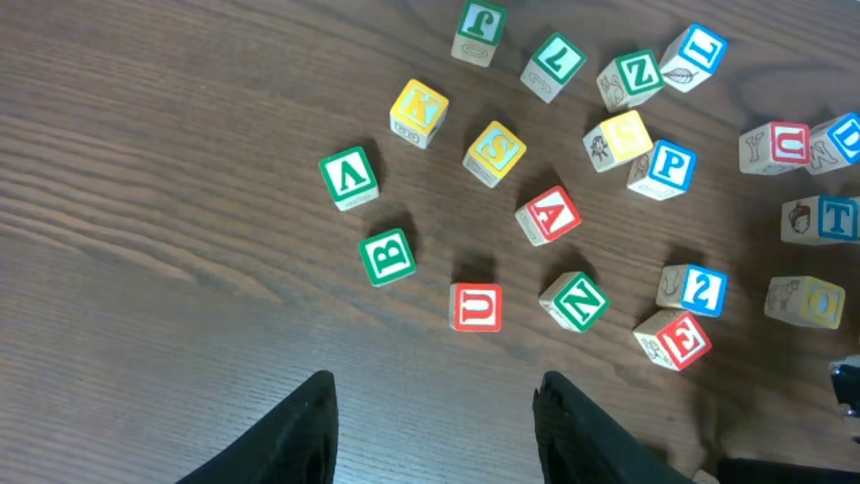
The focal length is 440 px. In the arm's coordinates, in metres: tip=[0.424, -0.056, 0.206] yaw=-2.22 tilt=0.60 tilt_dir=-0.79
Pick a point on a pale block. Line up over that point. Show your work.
Pale block: at (804, 303)
Spot straight below the gripper: (400, 332)
Gap right in the picture ≈ 0.276 m
Gap up in the picture ≈ 0.024 m
Picture right, in the arm's axes = (cos(yaw), sin(yaw)) = (cos(-2.22), sin(-2.22)) = (-0.605, -0.797)
Picture up, in the arm's axes = (-sin(yaw), cos(yaw)) = (0.797, -0.605)
Move = gap right * picture right + gap up * picture up = 0.276 * (-0.605, -0.797) + 0.024 * (0.797, -0.605) = (-0.148, -0.234) m
Goal = tip + move = (0.424, -0.056) + (-0.148, -0.234) = (0.276, -0.290) m
Distance to move = sqrt((-0.148)^2 + (-0.234)^2) = 0.277 m
Lined up before the move (within 0.02 m)? 0.277 >= 0.02, so no
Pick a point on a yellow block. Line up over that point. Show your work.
Yellow block: at (497, 149)
Spot straight below the gripper: (400, 332)
Gap right in the picture ≈ 0.061 m
Gap up in the picture ≈ 0.123 m
Picture right, in the arm's axes = (cos(yaw), sin(yaw)) = (cos(-2.22), sin(-2.22)) = (-0.605, -0.797)
Picture up, in the arm's axes = (-sin(yaw), cos(yaw)) = (0.797, -0.605)
Move = gap right * picture right + gap up * picture up = 0.061 * (-0.605, -0.797) + 0.123 * (0.797, -0.605) = (0.061, -0.123) m
Goal = tip + move = (0.424, -0.056) + (0.061, -0.123) = (0.485, -0.179) m
Distance to move = sqrt(0.061^2 + (-0.123)^2) = 0.137 m
Lined up before the move (within 0.02 m)? 0.137 >= 0.02, so no
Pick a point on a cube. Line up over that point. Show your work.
Cube: at (419, 109)
Spot straight below the gripper: (400, 332)
Gap right in the picture ≈ 0.008 m
Gap up in the picture ≈ 0.148 m
Picture right, in the arm's axes = (cos(yaw), sin(yaw)) = (cos(-2.22), sin(-2.22)) = (-0.605, -0.797)
Picture up, in the arm's axes = (-sin(yaw), cos(yaw)) = (0.797, -0.605)
Move = gap right * picture right + gap up * picture up = 0.008 * (-0.605, -0.797) + 0.148 * (0.797, -0.605) = (0.113, -0.096) m
Goal = tip + move = (0.424, -0.056) + (0.113, -0.096) = (0.537, -0.152) m
Distance to move = sqrt(0.113^2 + (-0.096)^2) = 0.148 m
Lined up before the move (within 0.02 m)? 0.148 >= 0.02, so no
